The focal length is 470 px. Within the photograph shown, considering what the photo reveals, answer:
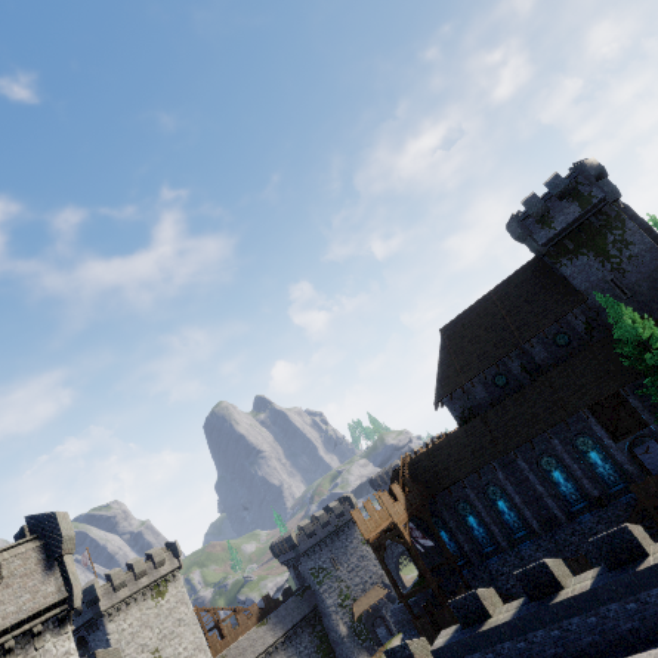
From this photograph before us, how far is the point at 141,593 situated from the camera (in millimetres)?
54677

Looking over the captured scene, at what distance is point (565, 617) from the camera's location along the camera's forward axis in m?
16.7

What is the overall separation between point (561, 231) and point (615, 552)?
1070 inches

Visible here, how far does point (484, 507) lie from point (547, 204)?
966 inches

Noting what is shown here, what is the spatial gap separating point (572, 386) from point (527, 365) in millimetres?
4490

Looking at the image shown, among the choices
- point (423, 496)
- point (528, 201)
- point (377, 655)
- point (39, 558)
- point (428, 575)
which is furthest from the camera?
point (377, 655)

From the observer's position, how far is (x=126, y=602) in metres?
52.9

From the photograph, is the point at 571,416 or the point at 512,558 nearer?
the point at 571,416

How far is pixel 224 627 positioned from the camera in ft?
201

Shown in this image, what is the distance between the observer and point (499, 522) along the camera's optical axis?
3943 centimetres

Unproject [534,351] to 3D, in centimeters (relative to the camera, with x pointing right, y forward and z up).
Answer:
(1661, 3942, -143)

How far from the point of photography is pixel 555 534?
36.9 m

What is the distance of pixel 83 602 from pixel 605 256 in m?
59.1

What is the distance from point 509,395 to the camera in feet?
135

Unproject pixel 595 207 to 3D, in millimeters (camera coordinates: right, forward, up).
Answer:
(20190, 35828, 9487)

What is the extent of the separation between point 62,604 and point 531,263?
3957 centimetres

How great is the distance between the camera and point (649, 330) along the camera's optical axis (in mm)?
29925

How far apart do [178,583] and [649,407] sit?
52083 millimetres

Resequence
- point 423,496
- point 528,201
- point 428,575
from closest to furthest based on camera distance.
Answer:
point 428,575 < point 528,201 < point 423,496

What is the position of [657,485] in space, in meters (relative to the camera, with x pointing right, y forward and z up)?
(19.88, 30.78, -9.17)

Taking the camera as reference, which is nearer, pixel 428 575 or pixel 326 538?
pixel 428 575

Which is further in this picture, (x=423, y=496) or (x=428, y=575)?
(x=423, y=496)

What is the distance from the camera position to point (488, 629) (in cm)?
1812
